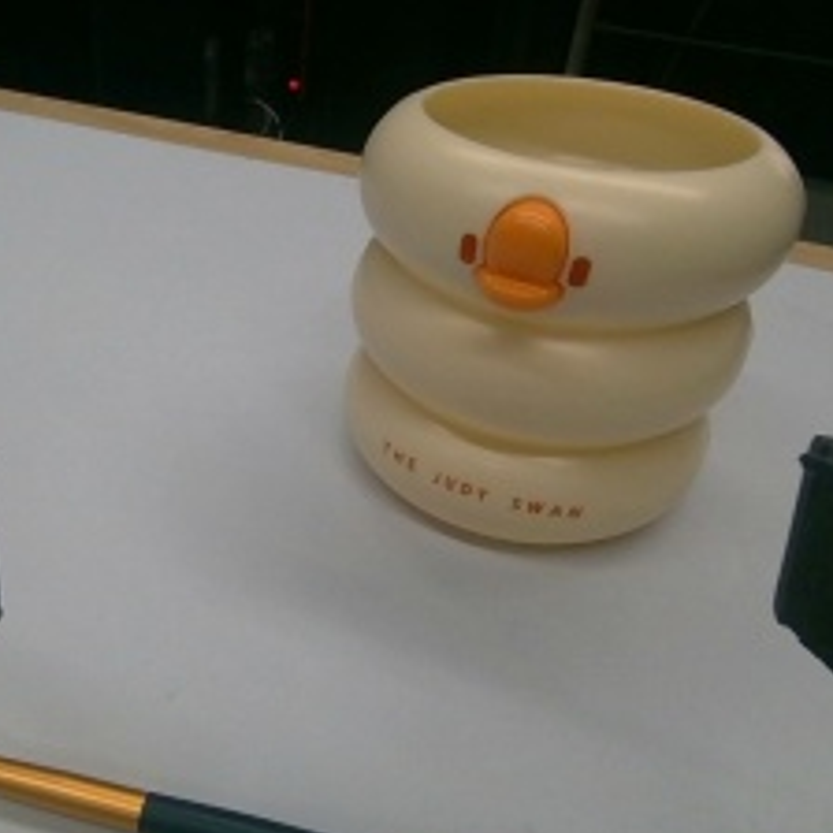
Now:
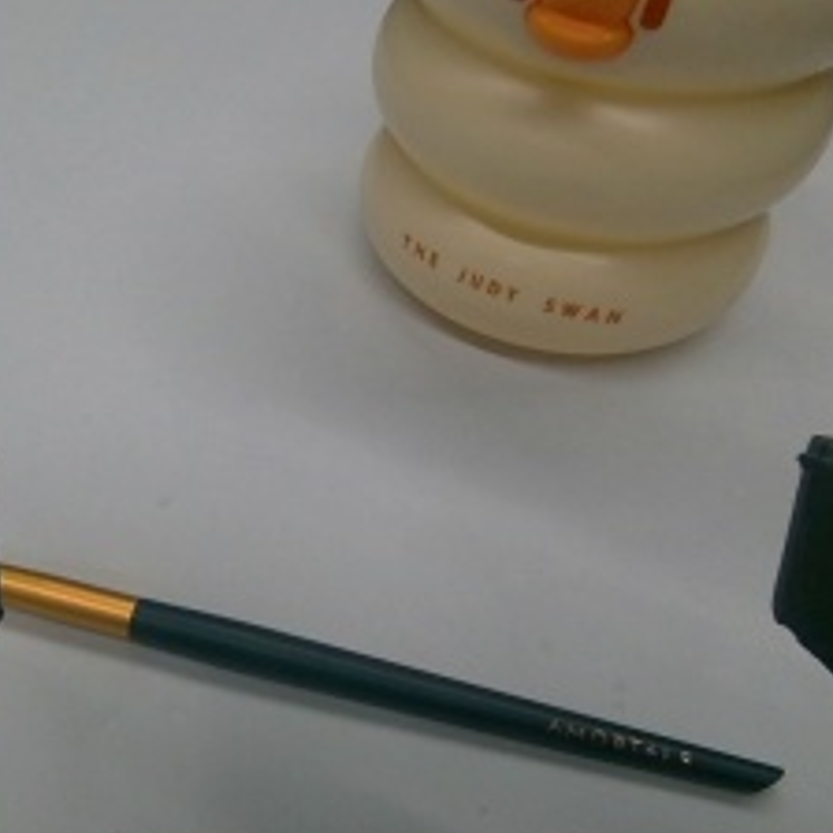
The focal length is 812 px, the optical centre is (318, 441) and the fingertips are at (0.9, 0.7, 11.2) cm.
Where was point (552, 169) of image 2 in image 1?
[508, 391]
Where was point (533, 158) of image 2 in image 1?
[491, 382]
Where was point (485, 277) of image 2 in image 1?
[457, 479]
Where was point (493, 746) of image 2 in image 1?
out of view
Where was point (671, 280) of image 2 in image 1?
[624, 477]
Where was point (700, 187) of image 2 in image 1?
[639, 402]
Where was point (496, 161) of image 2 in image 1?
[460, 385]
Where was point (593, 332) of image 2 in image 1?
[557, 525]
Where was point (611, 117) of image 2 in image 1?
[555, 348]
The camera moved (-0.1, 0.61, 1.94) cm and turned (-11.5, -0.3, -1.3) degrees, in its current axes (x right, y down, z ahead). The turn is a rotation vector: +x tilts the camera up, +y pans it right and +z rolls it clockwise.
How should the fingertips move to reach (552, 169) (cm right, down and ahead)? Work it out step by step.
Same point in image 1: (508, 391)
Lens distortion: small
Corrected for the turn = (508, 391) rotated by (11.5, 0.3, 1.3) degrees = (522, 228)
Parallax in y = 228 - 169 = 59 px
Pixels from centre = 228 - 441 = -213 px
Depth = (focal length · move down - pixels from centre · move ahead) / parallax = (812 · 0.61 - (-213) · 1.94) / 59 = (495.32 - (-413.22)) / 59 = 908.54 / 59 = 15.4 cm
Right of the camera = (x - centre x) · depth / focal length = (552 - 318) · 15.4 / 812 = 4.4 cm
Down from the camera = (y - centre y) · depth / focal length = (169 - 441) · 15.4 / 812 = -5.2 cm
From the fingertips = (right, down, depth) - fingertips = (4.4, -5.2, 15.4) - (0.9, 0.7, 11.2) = (3.5, -5.9, 4.2) cm
If I closed now, would that point be between the fingertips? no
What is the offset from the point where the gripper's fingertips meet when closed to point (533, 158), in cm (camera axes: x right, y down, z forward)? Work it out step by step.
Same point in image 1: (491, 382)
Lens distortion: small
Corrected for the turn = (491, 382) rotated by (11.5, 0.3, 1.3) degrees = (505, 217)
Parallax in y = 217 - 158 = 59 px
Pixels from centre = 217 - 441 = -224 px
Depth = (focal length · move down - pixels from centre · move ahead) / parallax = (812 · 0.61 - (-224) · 1.94) / 59 = (495.32 - (-434.56)) / 59 = 929.88 / 59 = 15.8 cm
Right of the camera = (x - centre x) · depth / focal length = (533 - 318) · 15.8 / 812 = 4.2 cm
Down from the camera = (y - centre y) · depth / focal length = (158 - 441) · 15.8 / 812 = -5.5 cm
From the fingertips = (right, down, depth) - fingertips = (4.2, -5.5, 15.8) - (0.9, 0.7, 11.2) = (3.3, -6.2, 4.6) cm
If I closed now, would that point be between the fingertips? no
